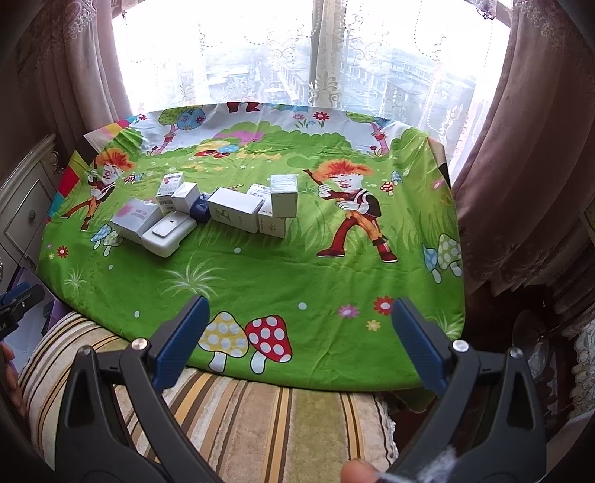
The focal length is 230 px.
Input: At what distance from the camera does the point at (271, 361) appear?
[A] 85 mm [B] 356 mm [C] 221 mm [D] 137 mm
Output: [C] 221 mm
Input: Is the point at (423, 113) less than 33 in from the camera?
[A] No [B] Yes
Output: [B] Yes
